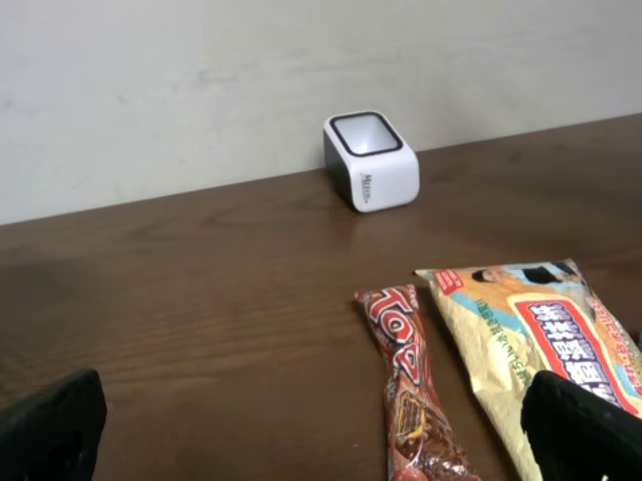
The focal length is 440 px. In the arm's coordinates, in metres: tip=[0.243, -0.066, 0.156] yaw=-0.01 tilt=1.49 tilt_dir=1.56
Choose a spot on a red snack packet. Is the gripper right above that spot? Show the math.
Red snack packet: at (428, 458)
Where the gripper would land: below the picture
Offset right in the picture ~ 0.057 m
Offset up in the picture ~ 0.076 m
Picture right, in the arm's axes = (cos(yaw), sin(yaw)) = (cos(-0.01), sin(-0.01)) = (1.000, -0.010)
Picture up, in the arm's axes = (-sin(yaw), cos(yaw)) = (0.010, 1.000)
Move = offset right * picture right + offset up * picture up = 0.057 * (1.000, -0.010) + 0.076 * (0.010, 1.000) = (0.058, 0.075) m
Goal = tip + move = (0.243, -0.066) + (0.058, 0.075) = (0.301, 0.009) m
Distance to move = sqrt(0.058**2 + 0.075**2) = 0.095 m
Lined up (within 0.02 m)? 0.095 >= 0.02, so no
